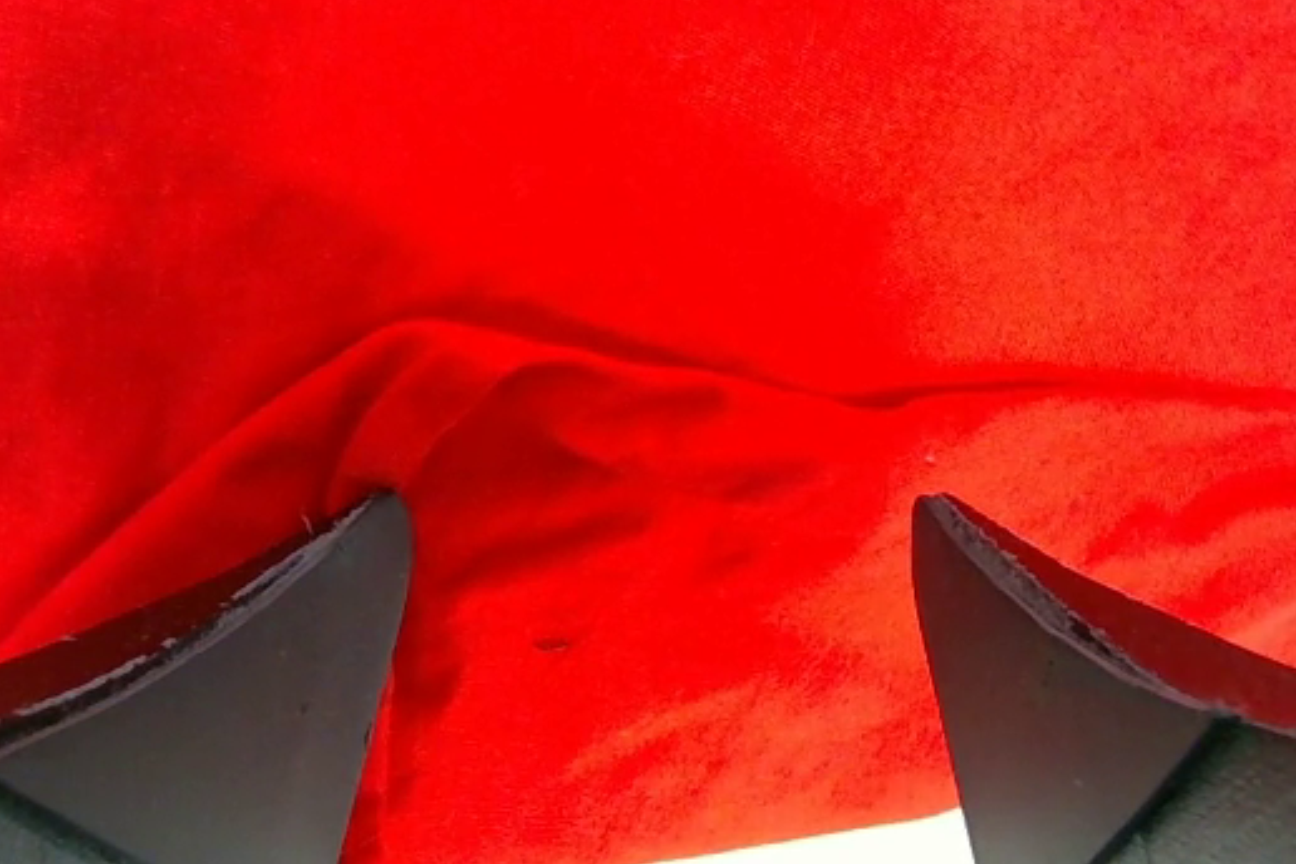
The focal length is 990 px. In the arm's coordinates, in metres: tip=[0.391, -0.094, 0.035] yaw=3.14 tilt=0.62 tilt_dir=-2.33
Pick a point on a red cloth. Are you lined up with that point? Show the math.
Red cloth: pixel (661, 179)
Where the gripper would land if lowered straight down: (630, 475)
Error right in the image ≈ 0.007 m
Error up in the image ≈ 0.047 m
Image right, in the arm's axes = (cos(yaw), sin(yaw)) = (cos(3.14), sin(3.14)) = (-1.000, 0.002)
Image up, in the arm's axes = (-sin(yaw), cos(yaw)) = (-0.002, -1.000)
Move = error right × image right + error up × image up = 0.007 × (-1.000, 0.002) + 0.047 × (-0.002, -1.000) = (-0.007, -0.047) m
New position = tip + move = (0.391, -0.094) + (-0.007, -0.047) = (0.384, -0.141) m
Distance to move = √((-0.007)² + (-0.047)²) = 0.048 m
Lined up (within 0.02 m)? 0.048 ≥ 0.02, so no
